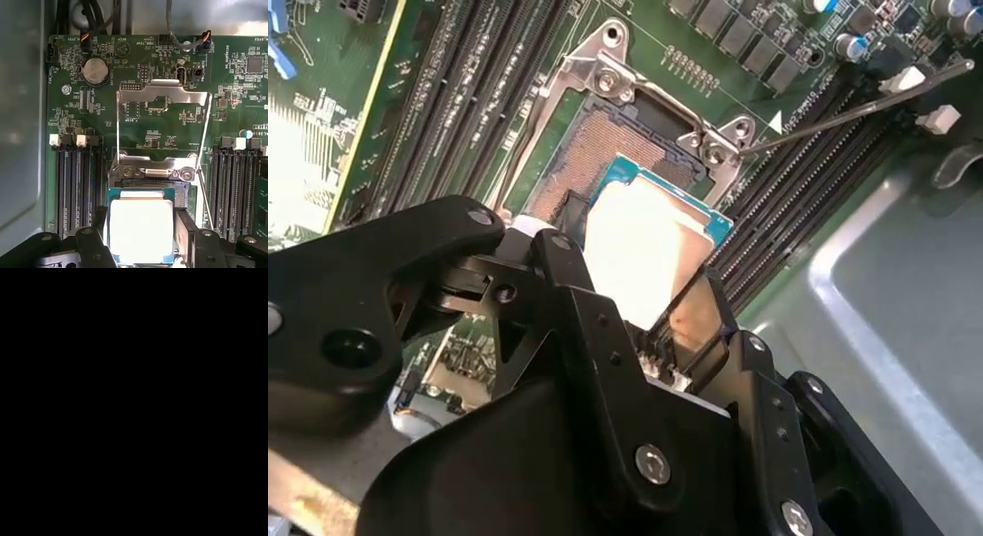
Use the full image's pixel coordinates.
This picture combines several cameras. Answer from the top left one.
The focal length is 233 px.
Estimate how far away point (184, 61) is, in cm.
16.9
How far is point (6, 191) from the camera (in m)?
0.140
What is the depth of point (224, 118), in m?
0.179
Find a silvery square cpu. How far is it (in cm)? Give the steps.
Location: (140, 225)
Endpoints: (141, 190), (141, 262)
Size in the image = 262 - 190 = 72 px
True size ≈ 4.7 cm
Distance from the camera = focal length · true size / size in the image = 233 · 4.7 / 72 = 15.2 cm
